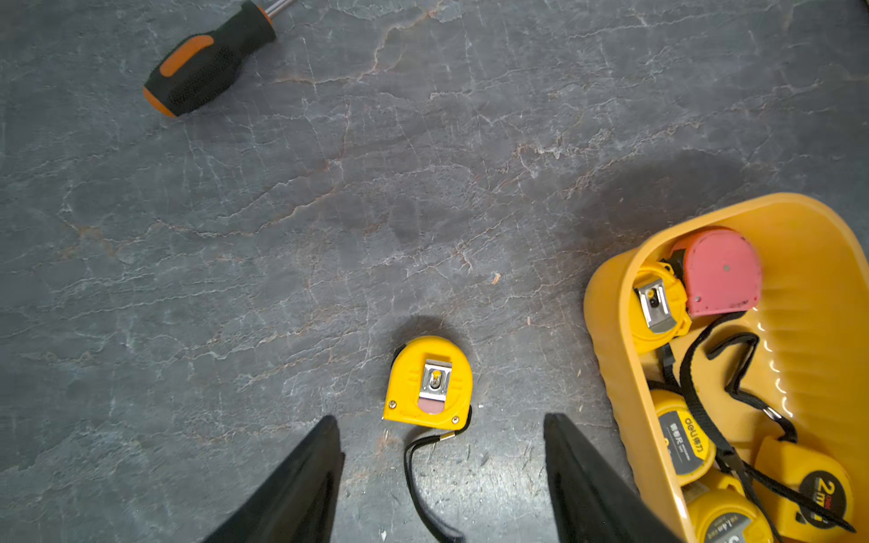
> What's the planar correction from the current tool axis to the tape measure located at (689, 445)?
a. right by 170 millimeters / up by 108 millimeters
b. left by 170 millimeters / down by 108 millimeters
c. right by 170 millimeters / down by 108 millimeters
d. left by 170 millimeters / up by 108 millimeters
c
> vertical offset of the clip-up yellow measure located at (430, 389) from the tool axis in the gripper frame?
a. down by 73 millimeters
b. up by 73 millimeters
a
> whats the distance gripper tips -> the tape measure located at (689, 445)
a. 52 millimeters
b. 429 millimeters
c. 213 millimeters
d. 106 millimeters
c
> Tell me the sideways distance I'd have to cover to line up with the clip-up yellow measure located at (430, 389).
left by 5 millimeters
